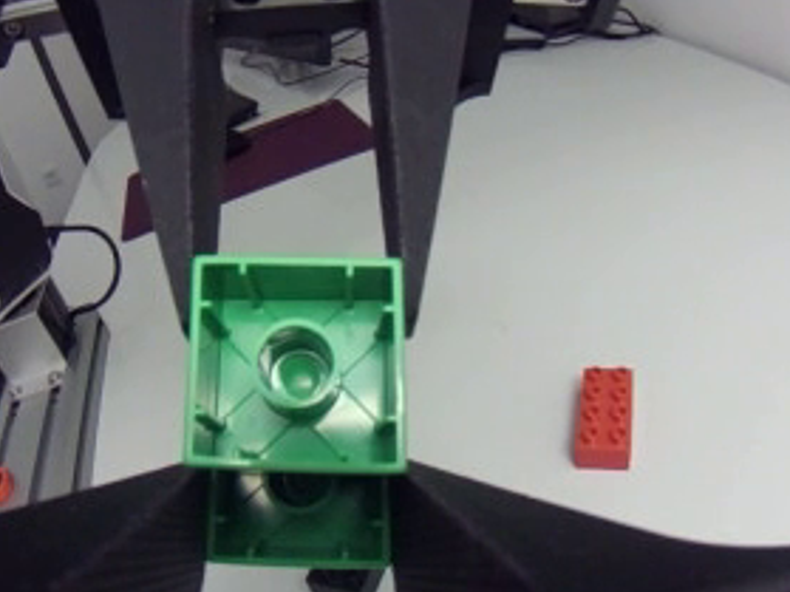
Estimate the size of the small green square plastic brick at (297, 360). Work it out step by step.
Real size ≈ 3.1 cm
Opposite edges: (294, 472), (301, 259)
Size in the image = sqrt((301 - 294)^2 + (472 - 259)^2) = 213 px
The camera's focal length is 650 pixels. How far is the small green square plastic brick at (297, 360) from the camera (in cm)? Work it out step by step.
Distance = focal length * real size / size in the image = 650 * 3.1 / 213 = 9.5 cm
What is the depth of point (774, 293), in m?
0.378
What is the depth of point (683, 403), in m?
0.338
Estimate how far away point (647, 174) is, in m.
0.553
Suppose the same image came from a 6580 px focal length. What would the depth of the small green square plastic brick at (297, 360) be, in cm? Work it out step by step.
Distance = focal length * real size / size in the image = 6580 * 3.1 / 213 = 95.8 cm
